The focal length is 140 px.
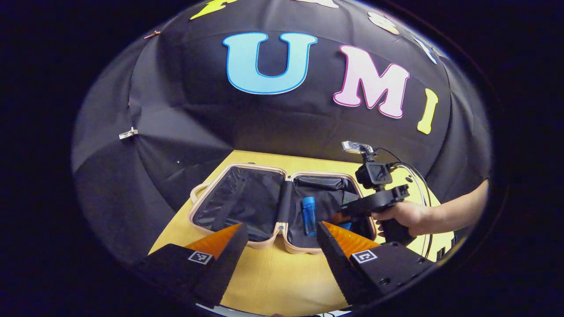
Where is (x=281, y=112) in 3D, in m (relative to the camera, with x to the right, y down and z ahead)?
(-0.014, -0.211, 0.518)

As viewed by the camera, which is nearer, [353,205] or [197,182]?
[353,205]

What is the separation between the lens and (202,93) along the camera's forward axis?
452 millimetres

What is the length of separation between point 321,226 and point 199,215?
1.070ft

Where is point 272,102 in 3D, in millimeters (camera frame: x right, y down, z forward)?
(-48, -248, 485)

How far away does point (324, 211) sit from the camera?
1.370 feet

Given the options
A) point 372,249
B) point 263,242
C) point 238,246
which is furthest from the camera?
point 263,242

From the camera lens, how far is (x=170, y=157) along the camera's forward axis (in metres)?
0.529

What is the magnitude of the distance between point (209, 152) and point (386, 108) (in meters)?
0.874

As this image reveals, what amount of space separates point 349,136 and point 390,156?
318 mm

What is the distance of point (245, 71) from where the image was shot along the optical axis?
0.382m

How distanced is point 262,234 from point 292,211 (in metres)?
0.139

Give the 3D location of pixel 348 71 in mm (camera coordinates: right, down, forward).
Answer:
(221, -352, 362)

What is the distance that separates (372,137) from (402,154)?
29.2 cm

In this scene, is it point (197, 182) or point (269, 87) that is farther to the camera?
point (197, 182)

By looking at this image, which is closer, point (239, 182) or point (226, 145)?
point (239, 182)

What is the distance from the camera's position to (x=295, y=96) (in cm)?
46.2

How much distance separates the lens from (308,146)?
0.633 meters

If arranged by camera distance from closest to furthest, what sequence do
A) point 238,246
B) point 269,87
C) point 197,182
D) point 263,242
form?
point 238,246
point 263,242
point 269,87
point 197,182

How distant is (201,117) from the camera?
0.541 metres

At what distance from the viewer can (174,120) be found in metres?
0.487

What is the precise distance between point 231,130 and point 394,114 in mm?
735

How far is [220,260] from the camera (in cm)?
6.6
